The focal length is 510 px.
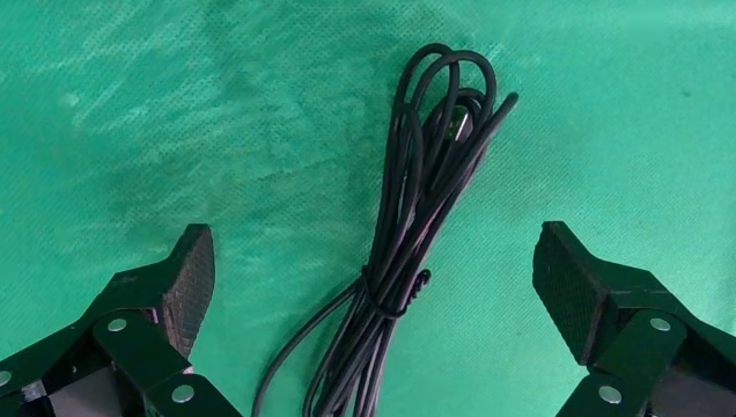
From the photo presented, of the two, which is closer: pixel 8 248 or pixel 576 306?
pixel 576 306

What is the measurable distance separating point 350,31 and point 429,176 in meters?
0.051

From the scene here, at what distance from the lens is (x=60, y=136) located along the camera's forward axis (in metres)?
0.144

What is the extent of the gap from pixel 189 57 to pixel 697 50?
0.558 ft

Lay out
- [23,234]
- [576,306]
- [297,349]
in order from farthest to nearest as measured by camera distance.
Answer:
[297,349]
[23,234]
[576,306]

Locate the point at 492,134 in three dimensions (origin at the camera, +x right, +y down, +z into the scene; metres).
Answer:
(0.040, -0.024, 0.165)

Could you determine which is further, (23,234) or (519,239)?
(519,239)

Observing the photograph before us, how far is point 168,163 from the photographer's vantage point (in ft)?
0.502

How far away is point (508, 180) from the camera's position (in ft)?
0.586

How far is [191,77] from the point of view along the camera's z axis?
14.8 centimetres

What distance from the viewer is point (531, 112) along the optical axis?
0.567ft

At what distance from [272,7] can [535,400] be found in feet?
0.595

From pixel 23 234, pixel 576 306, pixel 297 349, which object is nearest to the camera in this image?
pixel 576 306

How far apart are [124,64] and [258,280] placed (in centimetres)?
7.9

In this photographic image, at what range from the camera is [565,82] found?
172 mm

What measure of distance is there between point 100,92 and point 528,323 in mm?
170

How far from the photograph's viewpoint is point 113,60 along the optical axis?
0.142m

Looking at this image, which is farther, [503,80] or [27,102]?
[503,80]

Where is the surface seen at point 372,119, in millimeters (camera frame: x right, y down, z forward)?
(1, -28, 163)

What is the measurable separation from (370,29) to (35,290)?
0.134m

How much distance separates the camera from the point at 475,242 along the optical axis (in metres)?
0.183

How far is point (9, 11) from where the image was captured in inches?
5.25

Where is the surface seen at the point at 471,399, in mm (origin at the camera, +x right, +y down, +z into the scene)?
(42, 77, 204)
